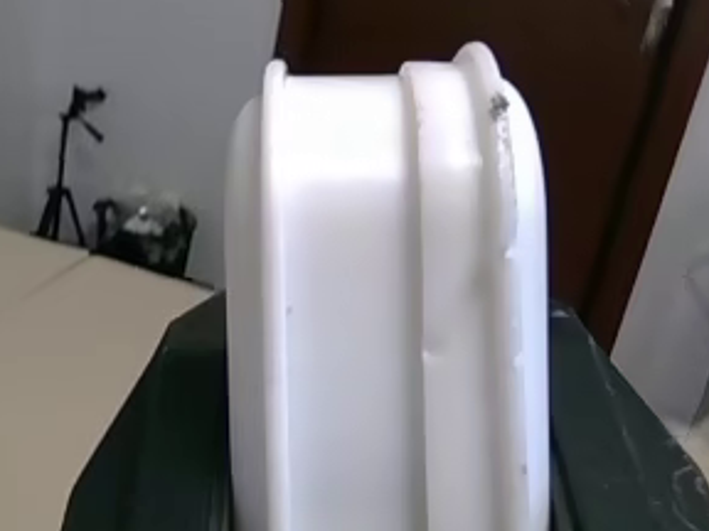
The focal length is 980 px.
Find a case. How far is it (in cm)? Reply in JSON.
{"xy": [397, 374], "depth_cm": 8.5}
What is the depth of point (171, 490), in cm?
8.5
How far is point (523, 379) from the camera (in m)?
0.083
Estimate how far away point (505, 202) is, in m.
0.084
